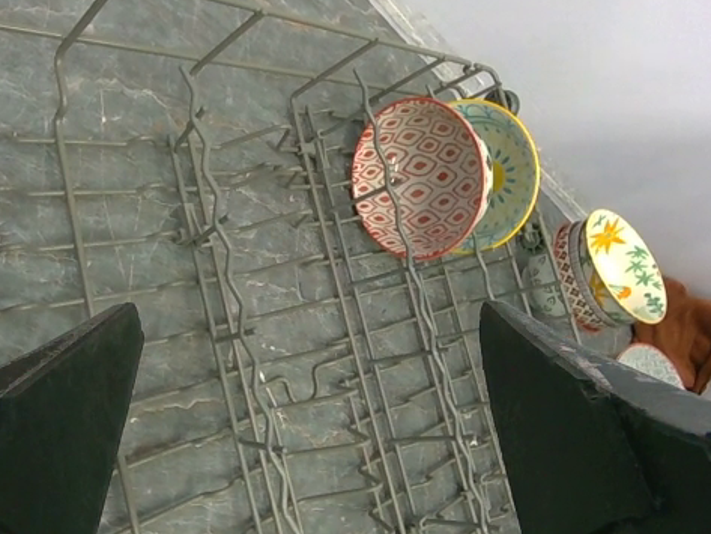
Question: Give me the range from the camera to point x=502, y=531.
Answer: 514 millimeters

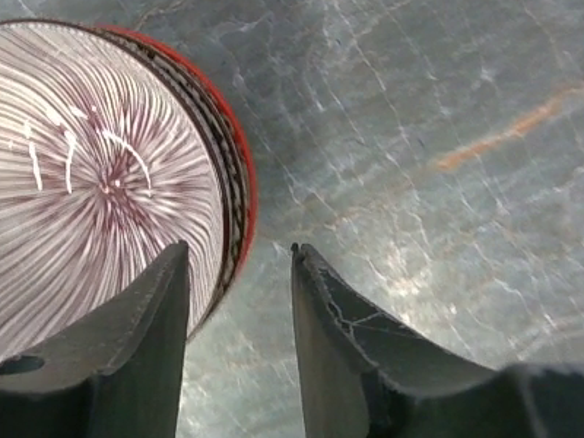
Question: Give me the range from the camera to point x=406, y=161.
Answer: 243 millimeters

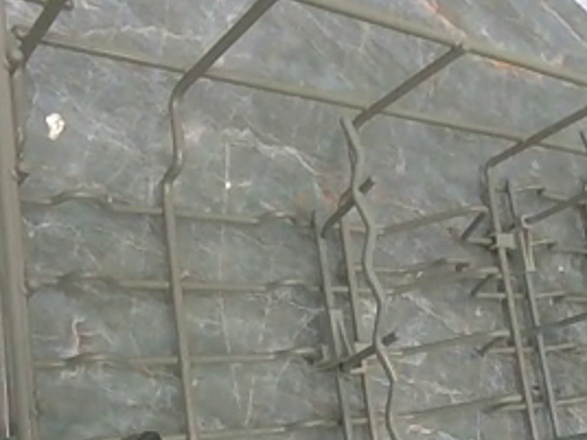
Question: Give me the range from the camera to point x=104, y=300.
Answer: 326 millimeters

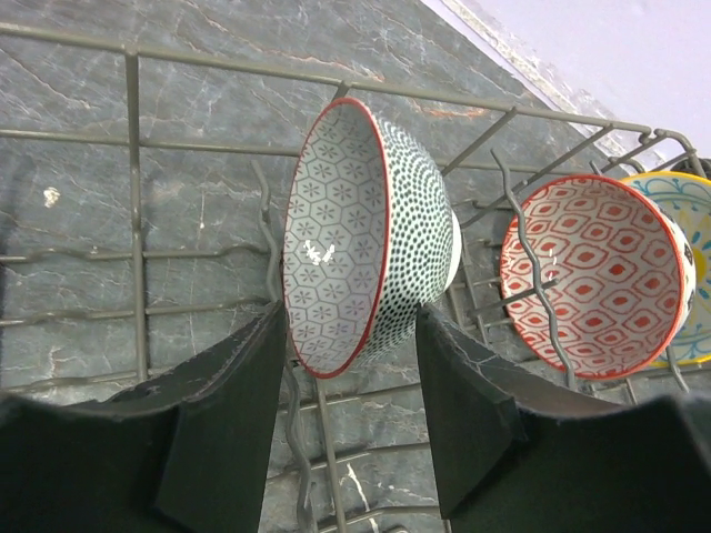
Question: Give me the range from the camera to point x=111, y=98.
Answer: 238 millimeters

